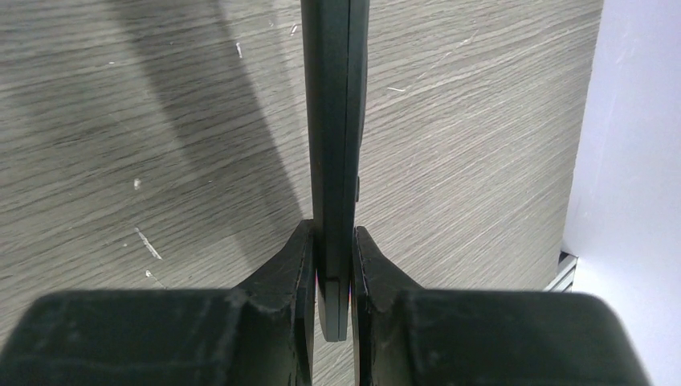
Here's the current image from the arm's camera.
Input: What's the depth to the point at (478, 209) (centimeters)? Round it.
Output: 27 cm
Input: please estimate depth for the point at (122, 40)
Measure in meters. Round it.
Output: 0.11 m
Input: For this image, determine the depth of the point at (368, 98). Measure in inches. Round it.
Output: 7 in
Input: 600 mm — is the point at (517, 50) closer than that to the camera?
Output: Yes
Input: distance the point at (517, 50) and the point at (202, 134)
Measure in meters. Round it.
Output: 0.22 m
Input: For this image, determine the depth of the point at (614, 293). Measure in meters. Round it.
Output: 0.42 m
